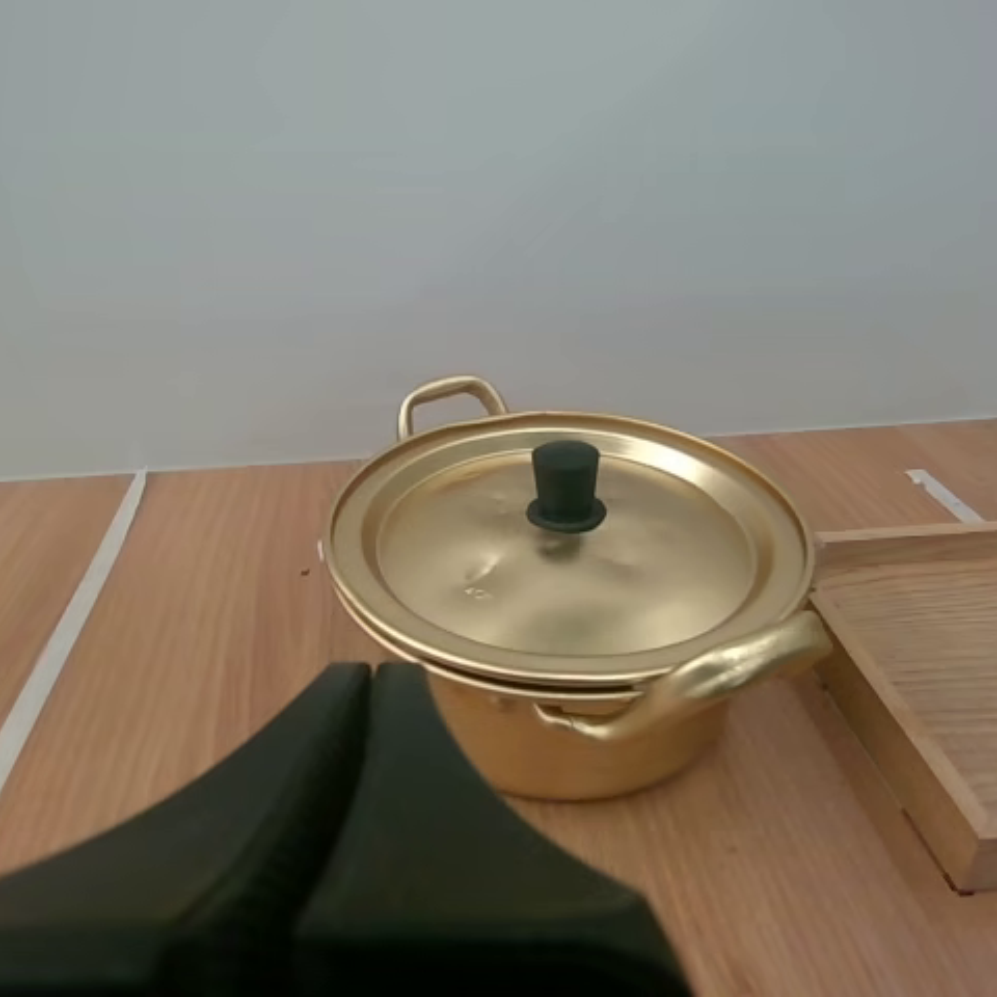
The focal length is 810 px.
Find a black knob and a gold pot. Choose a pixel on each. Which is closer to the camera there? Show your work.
Black knob: pixel (566, 489), depth ≈ 27.4 cm
Gold pot: pixel (582, 626), depth ≈ 24.5 cm
Depths: 24.5 < 27.4
Closer to the camera: gold pot
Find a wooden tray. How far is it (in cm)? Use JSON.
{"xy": [977, 688], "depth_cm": 30.2}
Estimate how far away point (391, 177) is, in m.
0.417
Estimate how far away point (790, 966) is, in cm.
22.3
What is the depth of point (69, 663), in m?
0.344
